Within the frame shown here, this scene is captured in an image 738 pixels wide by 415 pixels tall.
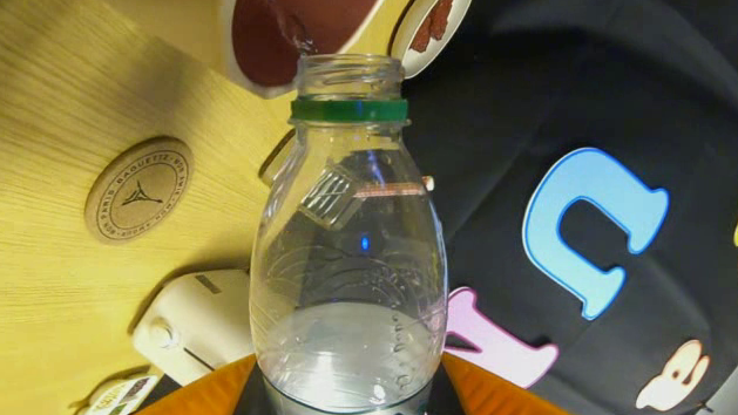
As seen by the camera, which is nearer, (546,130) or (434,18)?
(434,18)

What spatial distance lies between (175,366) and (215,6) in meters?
0.364

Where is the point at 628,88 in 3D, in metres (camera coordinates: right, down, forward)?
(0.588, -0.301, 0.683)

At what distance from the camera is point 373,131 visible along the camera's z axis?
0.094 metres

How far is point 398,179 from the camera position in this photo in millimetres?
97

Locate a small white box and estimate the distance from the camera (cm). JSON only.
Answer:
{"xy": [193, 322], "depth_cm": 31.3}

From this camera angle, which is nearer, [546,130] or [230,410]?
[230,410]

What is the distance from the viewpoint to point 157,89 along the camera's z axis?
0.187m

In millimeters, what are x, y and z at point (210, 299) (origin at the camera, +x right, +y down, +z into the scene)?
(-150, 102, 336)

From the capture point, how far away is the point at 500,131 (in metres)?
0.676

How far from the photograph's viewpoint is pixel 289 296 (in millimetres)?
97

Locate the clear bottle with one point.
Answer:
(350,279)

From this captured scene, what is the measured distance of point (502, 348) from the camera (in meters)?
0.617

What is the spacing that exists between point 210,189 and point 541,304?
23.34 inches

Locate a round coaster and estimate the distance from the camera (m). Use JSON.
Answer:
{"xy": [139, 191], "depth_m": 0.207}

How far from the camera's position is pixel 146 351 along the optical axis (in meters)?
0.312

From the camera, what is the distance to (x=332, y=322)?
9.5cm

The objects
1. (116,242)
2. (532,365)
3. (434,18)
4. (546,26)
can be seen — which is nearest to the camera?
(116,242)

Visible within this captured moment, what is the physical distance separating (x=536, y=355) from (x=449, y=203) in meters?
0.367

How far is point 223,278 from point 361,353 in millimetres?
331
